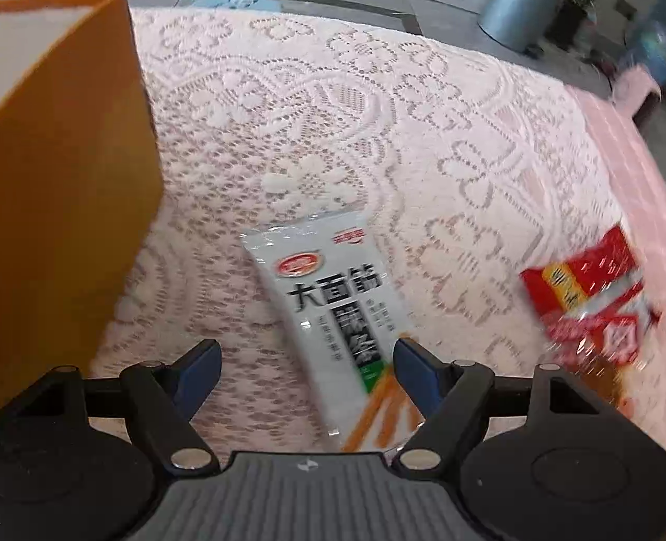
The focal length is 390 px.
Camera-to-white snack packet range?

0.174 meters

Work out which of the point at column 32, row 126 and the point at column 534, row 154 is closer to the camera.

the point at column 32, row 126

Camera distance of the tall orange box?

0.091 meters

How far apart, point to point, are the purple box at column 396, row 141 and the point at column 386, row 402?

I can't find the purple box in this picture.

